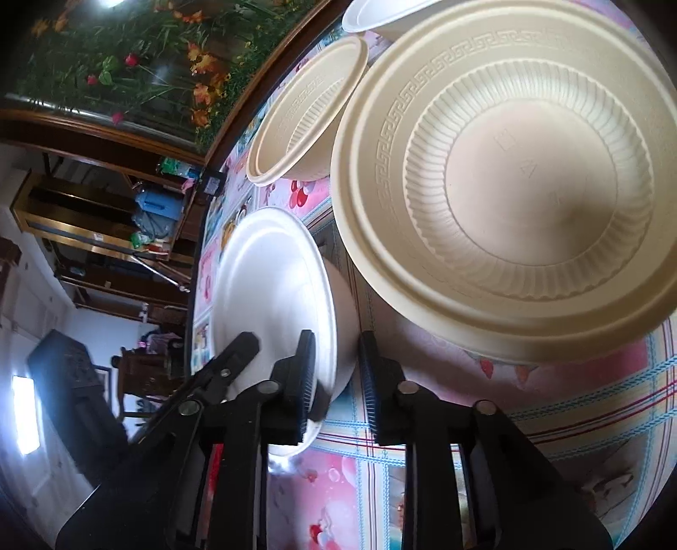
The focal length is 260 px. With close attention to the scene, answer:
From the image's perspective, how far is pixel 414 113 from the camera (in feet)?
0.333

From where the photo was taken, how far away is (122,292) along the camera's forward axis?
265.2 centimetres

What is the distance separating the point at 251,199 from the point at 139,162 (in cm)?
144.9

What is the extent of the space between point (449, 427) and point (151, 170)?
170.5 centimetres

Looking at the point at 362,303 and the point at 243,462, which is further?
the point at 362,303

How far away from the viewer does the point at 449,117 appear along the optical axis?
0.102 m

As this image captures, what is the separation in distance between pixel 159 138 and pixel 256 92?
61.7 centimetres

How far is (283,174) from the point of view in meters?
0.152

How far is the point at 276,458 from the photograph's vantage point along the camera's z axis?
15.7cm

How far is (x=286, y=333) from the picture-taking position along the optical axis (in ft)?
0.544

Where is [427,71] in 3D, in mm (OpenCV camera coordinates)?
(44, -97, 89)

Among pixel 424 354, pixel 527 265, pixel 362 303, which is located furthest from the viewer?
pixel 362 303

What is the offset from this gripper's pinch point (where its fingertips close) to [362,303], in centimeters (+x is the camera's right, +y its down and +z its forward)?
(1.2, -2.3, 0.1)

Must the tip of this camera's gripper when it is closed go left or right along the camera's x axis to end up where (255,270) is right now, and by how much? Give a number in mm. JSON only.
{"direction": "left", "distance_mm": 53}

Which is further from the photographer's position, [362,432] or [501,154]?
[362,432]

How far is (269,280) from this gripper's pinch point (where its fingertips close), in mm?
67

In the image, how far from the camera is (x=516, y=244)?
0.078 meters

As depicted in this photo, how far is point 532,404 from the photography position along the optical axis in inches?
2.39

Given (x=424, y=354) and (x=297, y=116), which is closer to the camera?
(x=424, y=354)

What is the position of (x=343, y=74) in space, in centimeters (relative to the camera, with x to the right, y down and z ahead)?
(0.7, -17.8, 18.0)

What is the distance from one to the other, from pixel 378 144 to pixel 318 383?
0.320 ft

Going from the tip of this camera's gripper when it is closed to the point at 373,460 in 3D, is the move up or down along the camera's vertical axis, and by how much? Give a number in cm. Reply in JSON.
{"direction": "down", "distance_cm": 5.1}

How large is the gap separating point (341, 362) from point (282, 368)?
0.89 inches

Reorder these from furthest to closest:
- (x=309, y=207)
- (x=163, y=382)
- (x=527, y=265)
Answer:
(x=163, y=382)
(x=309, y=207)
(x=527, y=265)

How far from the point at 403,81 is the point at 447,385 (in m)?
0.132

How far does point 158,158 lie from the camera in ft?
3.892

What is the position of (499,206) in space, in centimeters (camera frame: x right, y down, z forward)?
(6.4, -2.7, 8.4)
